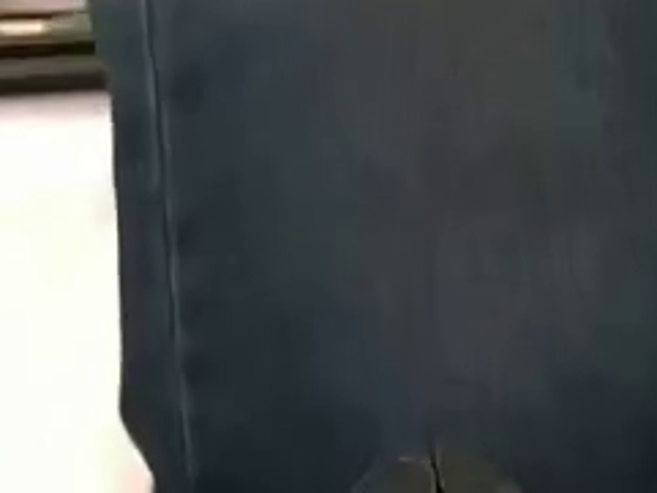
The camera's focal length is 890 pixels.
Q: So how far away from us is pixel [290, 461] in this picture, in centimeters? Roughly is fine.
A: about 25 cm
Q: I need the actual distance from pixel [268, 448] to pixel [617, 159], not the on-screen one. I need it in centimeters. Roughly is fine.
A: about 13 cm
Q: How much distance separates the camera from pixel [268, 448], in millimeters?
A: about 252 mm
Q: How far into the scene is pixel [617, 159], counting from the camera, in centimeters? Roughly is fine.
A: about 25 cm
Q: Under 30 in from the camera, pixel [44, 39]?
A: yes
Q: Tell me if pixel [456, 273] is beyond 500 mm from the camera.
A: no
